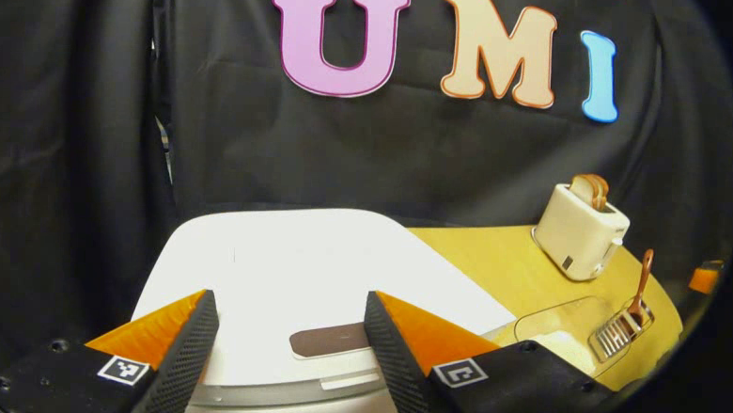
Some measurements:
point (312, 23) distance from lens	520 millimeters.
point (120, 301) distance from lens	489 millimeters.
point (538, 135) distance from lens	685 millimeters.
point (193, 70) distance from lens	498 millimeters.
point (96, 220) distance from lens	410 millimeters.
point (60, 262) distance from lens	295 millimeters.
